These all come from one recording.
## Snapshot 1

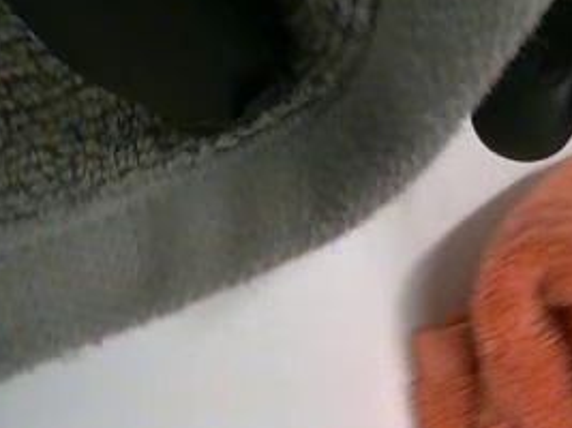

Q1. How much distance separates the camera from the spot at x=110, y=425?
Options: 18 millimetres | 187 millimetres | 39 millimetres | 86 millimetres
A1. 187 millimetres

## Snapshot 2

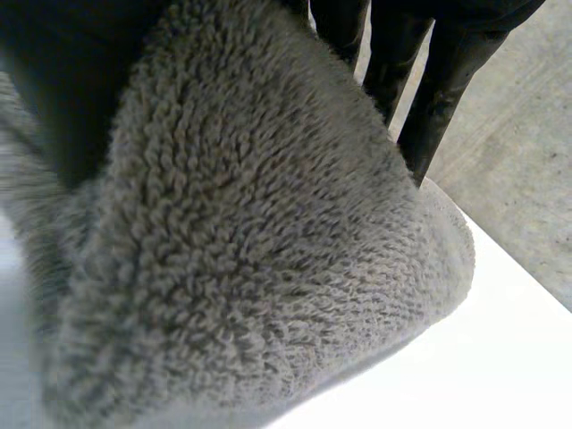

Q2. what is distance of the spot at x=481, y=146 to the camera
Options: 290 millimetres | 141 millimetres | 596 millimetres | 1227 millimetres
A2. 596 millimetres

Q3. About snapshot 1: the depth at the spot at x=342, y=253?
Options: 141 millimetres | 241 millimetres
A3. 241 millimetres

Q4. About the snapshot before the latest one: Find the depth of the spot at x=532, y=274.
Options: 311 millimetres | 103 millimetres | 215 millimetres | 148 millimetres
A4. 215 millimetres

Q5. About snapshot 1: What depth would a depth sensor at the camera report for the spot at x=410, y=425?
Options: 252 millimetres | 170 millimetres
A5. 252 millimetres

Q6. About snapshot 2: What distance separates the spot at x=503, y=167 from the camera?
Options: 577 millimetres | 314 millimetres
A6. 577 millimetres

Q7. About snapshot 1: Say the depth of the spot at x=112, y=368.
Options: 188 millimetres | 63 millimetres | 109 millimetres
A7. 188 millimetres

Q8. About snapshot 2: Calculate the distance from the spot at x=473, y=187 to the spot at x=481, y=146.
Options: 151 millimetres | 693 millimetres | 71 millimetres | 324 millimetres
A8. 71 millimetres

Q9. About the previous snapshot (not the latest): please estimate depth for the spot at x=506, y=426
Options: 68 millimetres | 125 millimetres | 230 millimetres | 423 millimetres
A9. 230 millimetres

